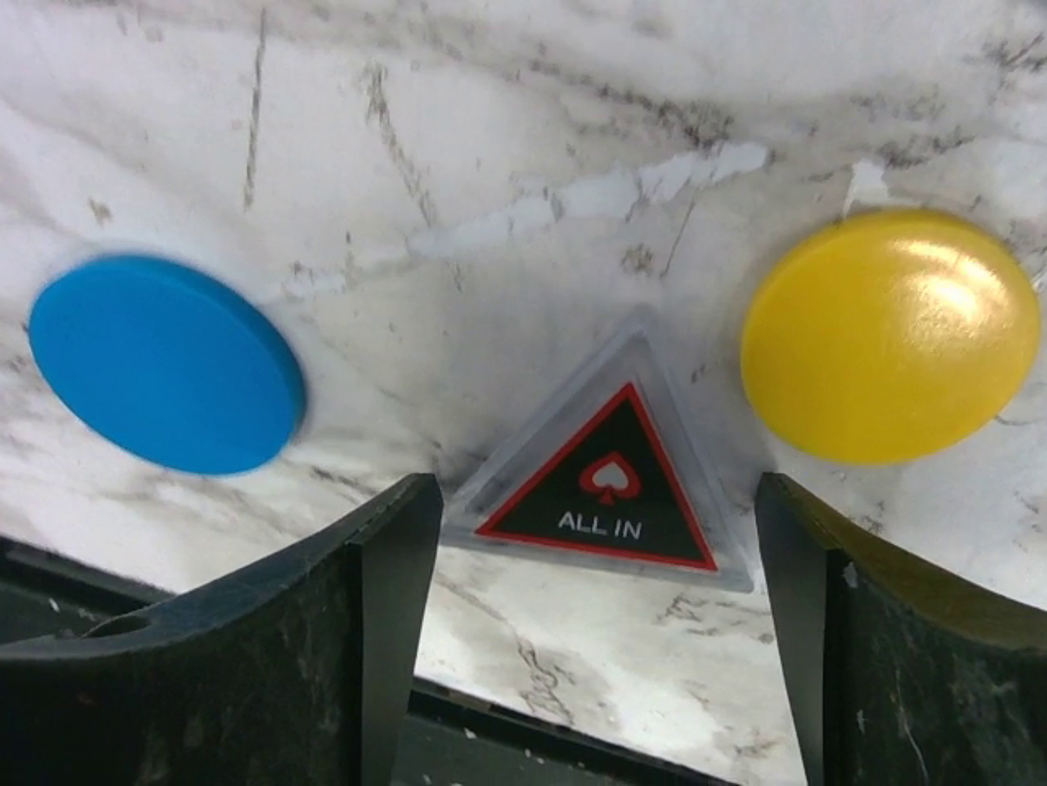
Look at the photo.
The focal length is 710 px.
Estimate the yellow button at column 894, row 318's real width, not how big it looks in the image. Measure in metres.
0.049 metres.
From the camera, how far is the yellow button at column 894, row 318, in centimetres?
11.9 centimetres.
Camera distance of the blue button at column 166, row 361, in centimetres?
13.6 centimetres.
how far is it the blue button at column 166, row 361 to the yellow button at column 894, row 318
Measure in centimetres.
13.5 centimetres.
